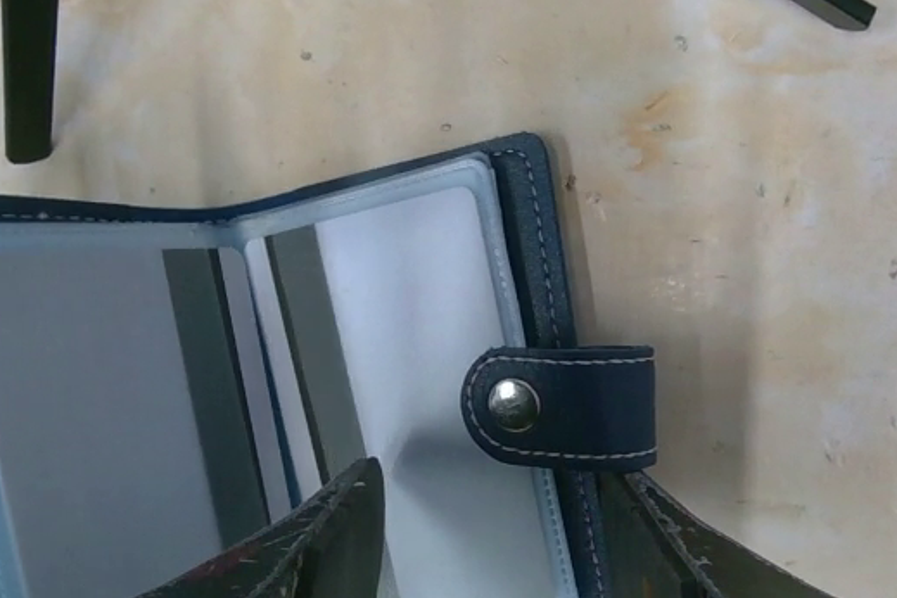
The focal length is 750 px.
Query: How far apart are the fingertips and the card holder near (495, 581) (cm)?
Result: 2.5 cm
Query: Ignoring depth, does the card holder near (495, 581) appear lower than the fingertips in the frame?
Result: yes
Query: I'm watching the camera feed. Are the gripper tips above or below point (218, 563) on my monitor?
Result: above
